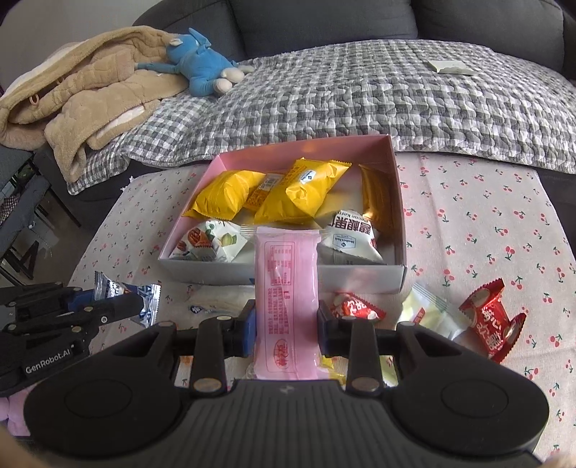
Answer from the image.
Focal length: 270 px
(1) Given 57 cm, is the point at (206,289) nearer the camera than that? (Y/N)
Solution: Y
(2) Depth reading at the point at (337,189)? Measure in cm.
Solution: 32.5 cm
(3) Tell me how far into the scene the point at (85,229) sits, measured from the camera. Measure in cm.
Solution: 116.7 cm
